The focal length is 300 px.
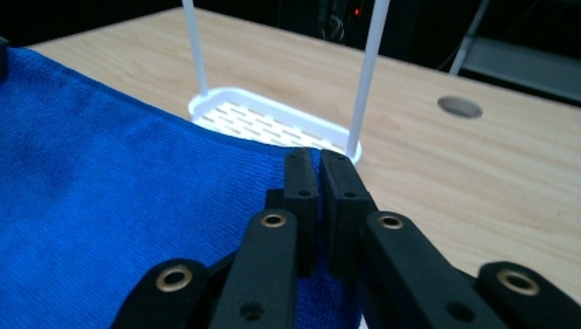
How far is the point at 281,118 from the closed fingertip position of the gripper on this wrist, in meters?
0.180

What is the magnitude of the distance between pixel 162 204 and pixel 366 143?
194 mm

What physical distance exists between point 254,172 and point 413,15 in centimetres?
148.6

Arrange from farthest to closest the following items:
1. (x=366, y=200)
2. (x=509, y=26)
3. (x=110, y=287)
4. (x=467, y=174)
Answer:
(x=509, y=26), (x=467, y=174), (x=110, y=287), (x=366, y=200)

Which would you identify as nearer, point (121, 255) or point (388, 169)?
point (121, 255)

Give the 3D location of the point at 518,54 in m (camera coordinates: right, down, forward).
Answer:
(0.993, -0.478, 1.283)

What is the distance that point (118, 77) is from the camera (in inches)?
14.48

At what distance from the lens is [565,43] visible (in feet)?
4.765

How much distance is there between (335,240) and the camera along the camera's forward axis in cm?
8.0

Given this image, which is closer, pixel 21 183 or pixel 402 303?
pixel 402 303

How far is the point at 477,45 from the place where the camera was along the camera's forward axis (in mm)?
1355

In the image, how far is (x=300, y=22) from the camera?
4.871 feet

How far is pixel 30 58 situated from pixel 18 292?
0.506 ft

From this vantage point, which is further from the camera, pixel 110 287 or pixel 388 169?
pixel 388 169

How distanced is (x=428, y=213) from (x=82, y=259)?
22.0 centimetres

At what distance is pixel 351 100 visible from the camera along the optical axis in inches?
13.63

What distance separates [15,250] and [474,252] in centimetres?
27.0

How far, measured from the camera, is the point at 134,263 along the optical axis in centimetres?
13.8

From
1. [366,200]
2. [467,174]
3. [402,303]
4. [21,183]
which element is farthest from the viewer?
[467,174]

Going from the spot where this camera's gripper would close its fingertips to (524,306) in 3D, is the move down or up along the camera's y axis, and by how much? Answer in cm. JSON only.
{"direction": "down", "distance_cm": 1.8}

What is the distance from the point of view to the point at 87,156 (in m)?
0.184

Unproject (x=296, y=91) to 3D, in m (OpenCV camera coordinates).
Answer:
(0.008, -0.088, 0.360)

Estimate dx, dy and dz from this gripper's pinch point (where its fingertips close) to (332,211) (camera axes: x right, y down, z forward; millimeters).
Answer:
(3, 6, -31)

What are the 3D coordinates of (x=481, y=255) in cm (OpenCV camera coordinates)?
(12.8, 6.1, 19.7)

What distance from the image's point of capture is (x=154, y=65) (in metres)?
0.398

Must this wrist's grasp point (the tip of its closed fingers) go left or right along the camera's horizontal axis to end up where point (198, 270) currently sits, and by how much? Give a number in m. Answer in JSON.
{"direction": "left", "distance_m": 0.027}

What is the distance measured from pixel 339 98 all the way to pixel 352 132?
148 millimetres
